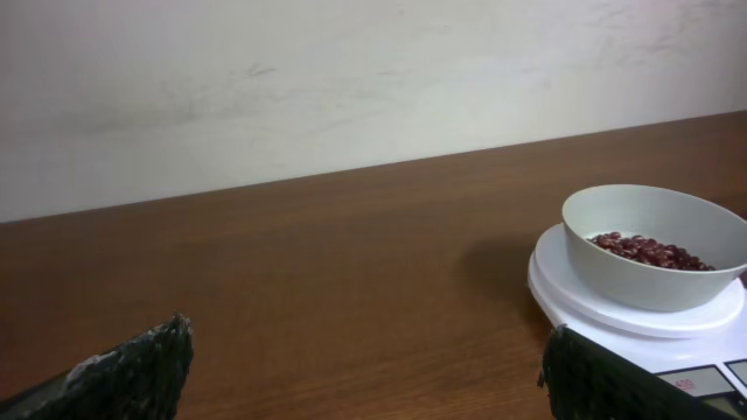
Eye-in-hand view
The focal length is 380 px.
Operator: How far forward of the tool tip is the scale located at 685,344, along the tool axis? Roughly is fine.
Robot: That'd be 0.12 m.
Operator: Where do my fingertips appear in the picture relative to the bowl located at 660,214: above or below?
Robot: In the picture, the fingertips are below the bowl located at 660,214.
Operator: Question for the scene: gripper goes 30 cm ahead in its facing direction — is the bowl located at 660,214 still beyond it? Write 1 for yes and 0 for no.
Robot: 0
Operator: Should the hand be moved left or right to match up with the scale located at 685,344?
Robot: The scale located at 685,344? right.
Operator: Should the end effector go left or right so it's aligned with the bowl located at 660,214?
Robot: Right, judging by the image.
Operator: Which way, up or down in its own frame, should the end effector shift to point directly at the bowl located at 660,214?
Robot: Move the gripper down.
